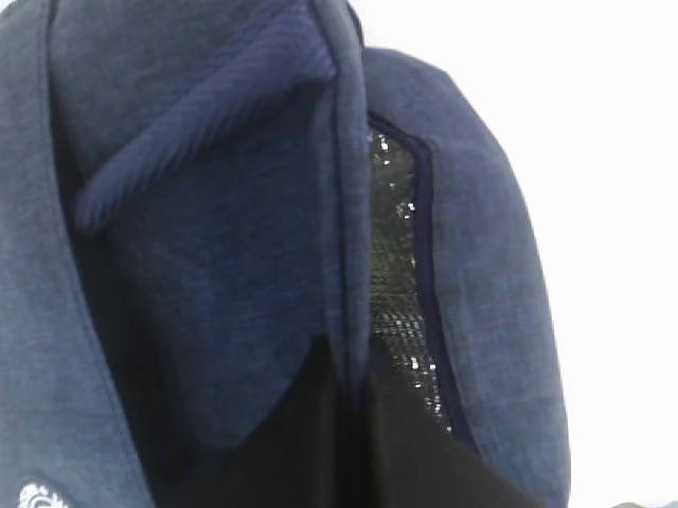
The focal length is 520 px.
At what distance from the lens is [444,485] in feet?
0.214

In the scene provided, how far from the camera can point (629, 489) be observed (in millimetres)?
407

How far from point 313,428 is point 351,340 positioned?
27 mm

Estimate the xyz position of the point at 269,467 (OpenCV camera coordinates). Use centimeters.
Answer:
(-0.9, 3.1, 7.0)

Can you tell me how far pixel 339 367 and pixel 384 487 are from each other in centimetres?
3.7

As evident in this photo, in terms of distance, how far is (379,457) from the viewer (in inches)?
2.86

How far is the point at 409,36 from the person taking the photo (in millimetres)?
326

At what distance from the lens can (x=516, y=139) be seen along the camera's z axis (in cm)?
35.4

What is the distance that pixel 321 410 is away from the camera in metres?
0.085

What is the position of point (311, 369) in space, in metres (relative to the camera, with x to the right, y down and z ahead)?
(-0.005, 0.025, 0.099)

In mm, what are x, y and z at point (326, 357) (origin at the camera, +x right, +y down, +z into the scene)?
(-2, 24, 104)

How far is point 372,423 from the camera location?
0.082m

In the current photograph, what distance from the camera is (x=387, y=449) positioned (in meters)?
0.074

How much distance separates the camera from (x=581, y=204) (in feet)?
1.249
